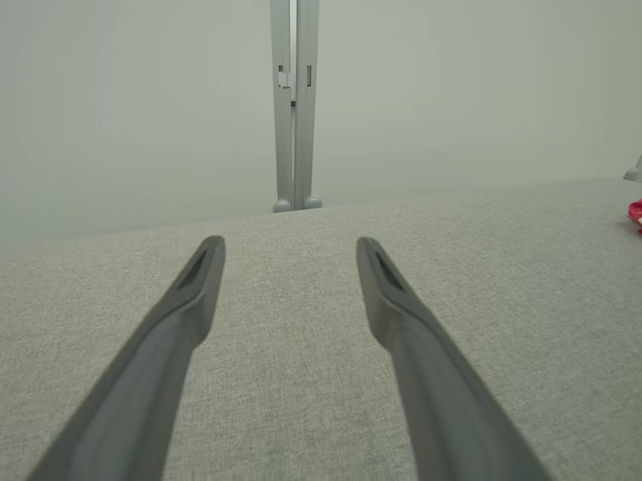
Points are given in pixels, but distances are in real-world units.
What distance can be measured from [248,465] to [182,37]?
1.889 ft

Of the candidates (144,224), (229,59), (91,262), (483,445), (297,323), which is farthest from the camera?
(144,224)

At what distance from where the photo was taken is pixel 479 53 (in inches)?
25.72

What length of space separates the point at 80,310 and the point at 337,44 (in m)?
0.56

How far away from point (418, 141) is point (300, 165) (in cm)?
26.2

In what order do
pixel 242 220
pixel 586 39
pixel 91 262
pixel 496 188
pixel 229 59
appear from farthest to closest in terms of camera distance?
pixel 586 39, pixel 229 59, pixel 496 188, pixel 242 220, pixel 91 262

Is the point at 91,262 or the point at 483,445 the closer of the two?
the point at 483,445

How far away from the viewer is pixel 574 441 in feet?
0.59

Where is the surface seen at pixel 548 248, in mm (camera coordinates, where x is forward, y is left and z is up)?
(331, -214, -7)

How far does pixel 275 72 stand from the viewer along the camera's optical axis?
1.825 ft

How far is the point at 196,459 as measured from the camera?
0.505 ft

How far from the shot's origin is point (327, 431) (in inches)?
6.75

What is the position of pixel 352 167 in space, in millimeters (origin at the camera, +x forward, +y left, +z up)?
(704, -65, 158)

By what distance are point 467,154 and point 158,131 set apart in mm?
661

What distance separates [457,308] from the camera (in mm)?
251

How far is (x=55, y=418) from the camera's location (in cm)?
16.1

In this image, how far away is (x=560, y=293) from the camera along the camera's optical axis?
0.27 meters

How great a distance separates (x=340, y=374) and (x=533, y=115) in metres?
0.82

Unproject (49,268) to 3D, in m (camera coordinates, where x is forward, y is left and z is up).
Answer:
(0.271, 0.252, -0.027)

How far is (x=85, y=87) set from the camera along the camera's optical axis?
472 mm

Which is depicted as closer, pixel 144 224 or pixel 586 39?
pixel 144 224

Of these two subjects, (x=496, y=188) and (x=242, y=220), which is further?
(x=496, y=188)

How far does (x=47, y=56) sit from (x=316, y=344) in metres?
0.59
